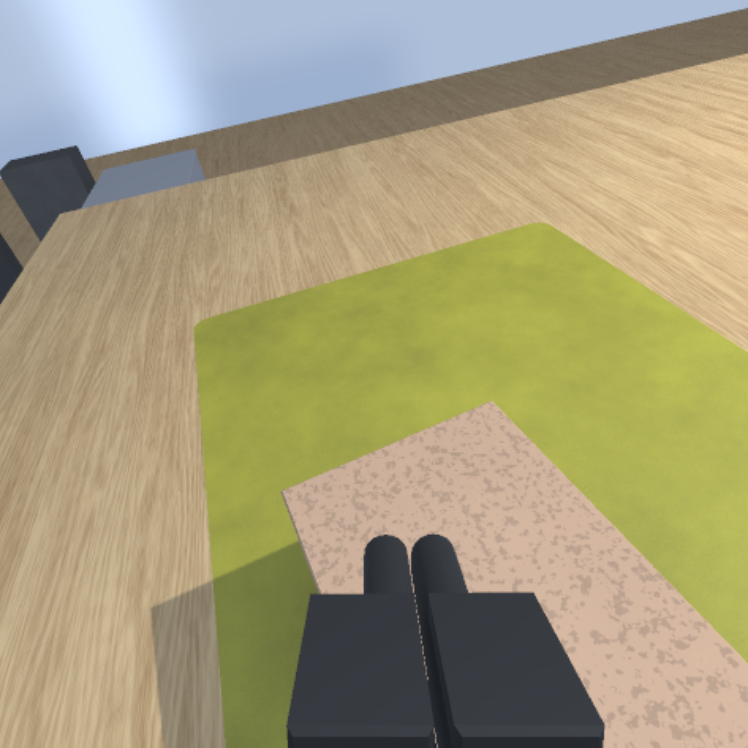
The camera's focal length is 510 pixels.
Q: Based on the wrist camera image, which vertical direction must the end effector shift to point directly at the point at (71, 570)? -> down
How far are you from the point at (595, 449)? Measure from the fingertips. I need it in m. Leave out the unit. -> 0.178
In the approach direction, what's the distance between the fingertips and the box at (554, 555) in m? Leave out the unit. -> 0.025
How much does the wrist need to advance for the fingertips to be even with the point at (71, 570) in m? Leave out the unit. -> 0.115
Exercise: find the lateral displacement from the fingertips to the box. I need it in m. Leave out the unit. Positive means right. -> +0.049
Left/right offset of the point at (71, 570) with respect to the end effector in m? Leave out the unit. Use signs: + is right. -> -0.169
